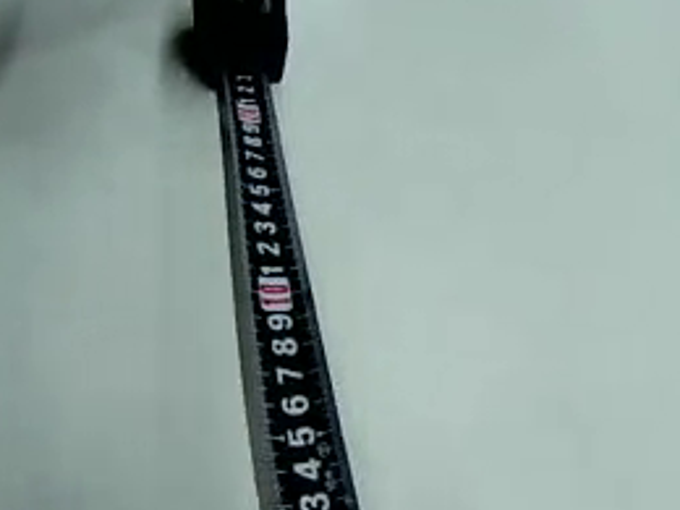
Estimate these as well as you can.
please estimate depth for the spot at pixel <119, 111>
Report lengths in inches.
The spot at pixel <119, 111> sits 10.1 in from the camera.
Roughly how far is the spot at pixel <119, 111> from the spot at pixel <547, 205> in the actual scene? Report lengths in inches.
The 3D distance between the spot at pixel <119, 111> and the spot at pixel <547, 205> comes to 8.2 in.
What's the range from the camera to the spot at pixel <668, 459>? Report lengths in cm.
The estimated depth of the spot at pixel <668, 459> from the camera is 15.7 cm.
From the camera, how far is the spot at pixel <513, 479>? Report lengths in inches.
The range from the camera to the spot at pixel <513, 479> is 6.1 in.
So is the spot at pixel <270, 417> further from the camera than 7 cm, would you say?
Yep
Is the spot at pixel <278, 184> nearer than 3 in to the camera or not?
Nope
